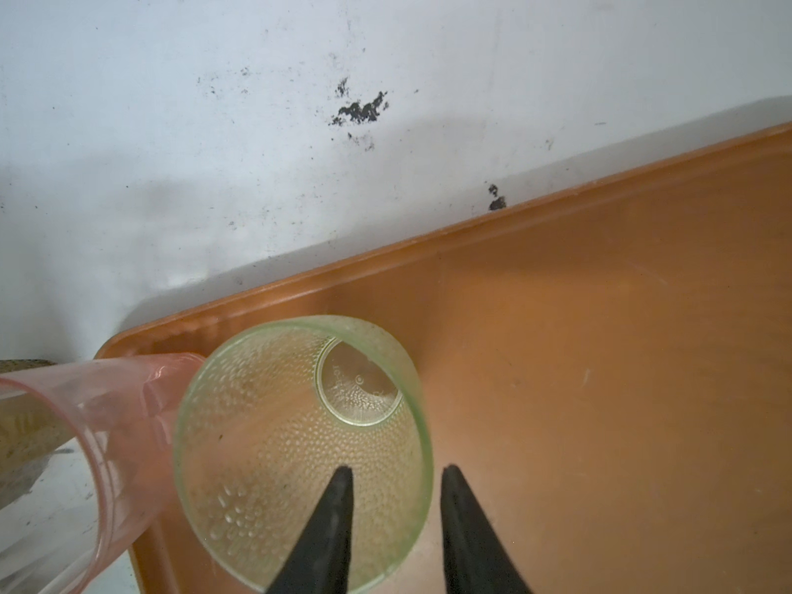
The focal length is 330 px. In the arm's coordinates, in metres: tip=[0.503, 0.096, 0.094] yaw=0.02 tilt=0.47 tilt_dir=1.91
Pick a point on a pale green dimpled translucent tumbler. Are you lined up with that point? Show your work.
Pale green dimpled translucent tumbler: at (324, 366)
Spot straight below the gripper: (416, 396)
Error right in the picture ~ -0.046 m
Error up in the picture ~ 0.014 m
Picture right, in the arm's axes = (cos(yaw), sin(yaw)) = (cos(0.02), sin(0.02)) = (1.000, 0.020)
Picture up, in the arm's axes = (-sin(yaw), cos(yaw)) = (-0.020, 1.000)
Move = error right * picture right + error up * picture up = -0.046 * (1.000, 0.020) + 0.014 * (-0.020, 1.000) = (-0.046, 0.013) m
New position = tip + move = (0.503, 0.096) + (-0.046, 0.013) = (0.457, 0.109) m
Length of the move = sqrt((-0.046)**2 + 0.013**2) = 0.048 m
Lined up (within 0.02 m)? 0.048 >= 0.02, so no
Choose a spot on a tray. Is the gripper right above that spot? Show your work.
Tray: at (634, 326)
Spot straight below the gripper: (416, 396)
Error right in the picture ~ 0.100 m
Error up in the picture ~ 0.035 m
Picture right, in the arm's axes = (cos(yaw), sin(yaw)) = (cos(0.02), sin(0.02)) = (1.000, 0.020)
Picture up, in the arm's axes = (-sin(yaw), cos(yaw)) = (-0.020, 1.000)
Move = error right * picture right + error up * picture up = 0.100 * (1.000, 0.020) + 0.035 * (-0.020, 1.000) = (0.099, 0.037) m
New position = tip + move = (0.503, 0.096) + (0.099, 0.037) = (0.602, 0.133) m
Length of the move = sqrt(0.099**2 + 0.037**2) = 0.106 m
Lined up (within 0.02 m)? 0.106 >= 0.02, so no
